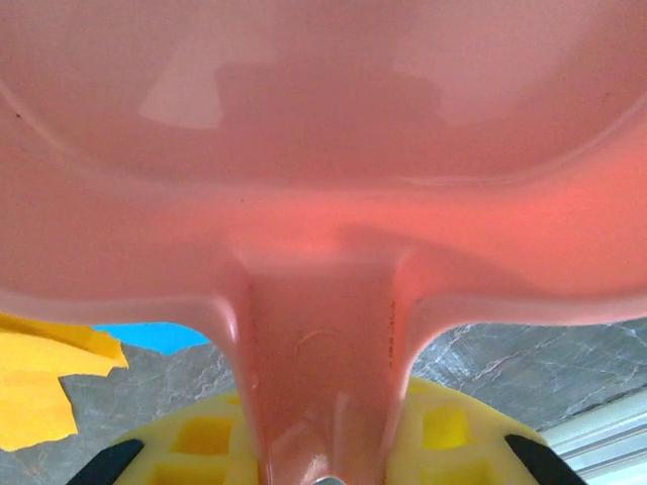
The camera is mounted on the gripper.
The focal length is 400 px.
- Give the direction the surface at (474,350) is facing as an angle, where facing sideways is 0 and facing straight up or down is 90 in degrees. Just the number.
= 90
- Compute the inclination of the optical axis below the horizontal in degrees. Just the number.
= 49
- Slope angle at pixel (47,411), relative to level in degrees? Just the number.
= 10
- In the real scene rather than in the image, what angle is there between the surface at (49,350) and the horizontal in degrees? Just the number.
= 11
